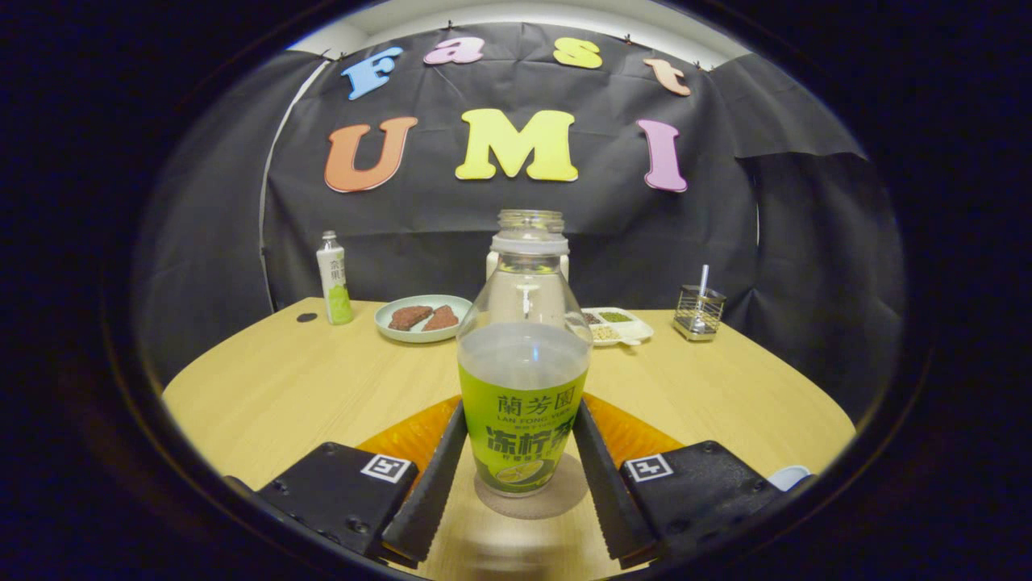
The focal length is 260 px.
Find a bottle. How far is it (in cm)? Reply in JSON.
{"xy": [525, 333], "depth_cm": 10.1}
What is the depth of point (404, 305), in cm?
53.1
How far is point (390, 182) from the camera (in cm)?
57.7
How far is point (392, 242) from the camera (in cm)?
62.2
